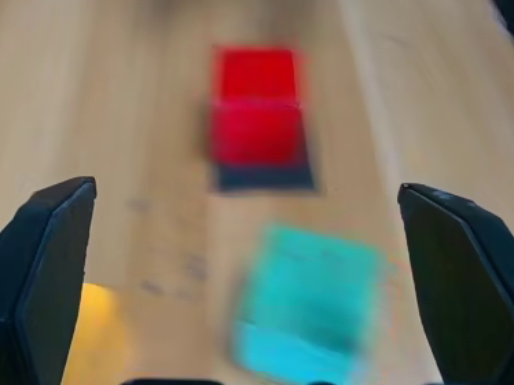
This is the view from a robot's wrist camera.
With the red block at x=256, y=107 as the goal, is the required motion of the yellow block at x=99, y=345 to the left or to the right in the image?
Right
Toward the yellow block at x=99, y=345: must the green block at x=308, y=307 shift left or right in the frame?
Left
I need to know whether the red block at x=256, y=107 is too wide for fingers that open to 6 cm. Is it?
No
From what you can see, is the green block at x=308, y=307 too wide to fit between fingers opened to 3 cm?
Yes
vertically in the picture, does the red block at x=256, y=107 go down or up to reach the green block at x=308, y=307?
Down
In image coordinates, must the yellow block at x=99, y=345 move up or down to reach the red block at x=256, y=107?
Up
